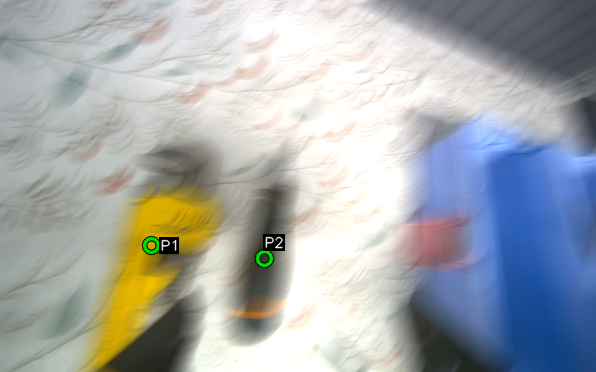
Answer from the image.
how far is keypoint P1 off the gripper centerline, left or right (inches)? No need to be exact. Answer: left 4
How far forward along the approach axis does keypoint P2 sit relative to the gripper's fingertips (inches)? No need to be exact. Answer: 3
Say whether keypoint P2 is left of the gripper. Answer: yes
